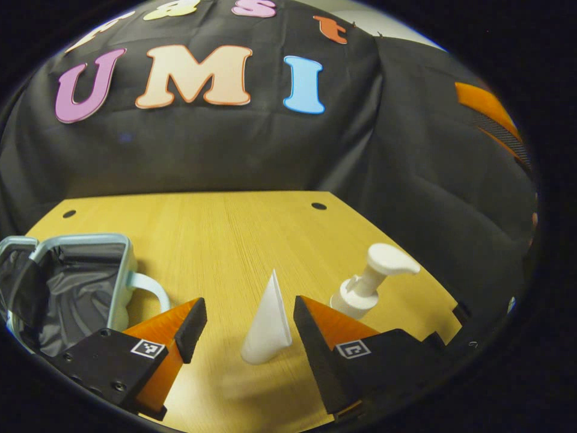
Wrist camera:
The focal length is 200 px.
> What's the camera's distance to the point at (222, 294)?
0.264 m
> How far into the scene is the point at (402, 139), counting from the camera?
0.651 m
> The point at (131, 147) is how far from the camera?
0.403 m
> Give me the range from the camera to the point at (191, 243).
0.357 m
> In this picture, how far from the camera is the point at (346, 235)?
0.503 m
> What's the straight distance from the point at (174, 290) over to the point at (402, 139)?
0.933 m
> How far is it from the point at (336, 256) over to the point at (191, 243)?
0.316 m
